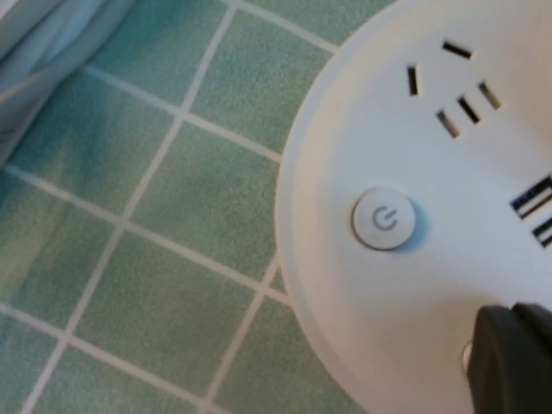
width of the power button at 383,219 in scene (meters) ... 0.015
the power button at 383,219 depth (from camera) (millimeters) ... 126
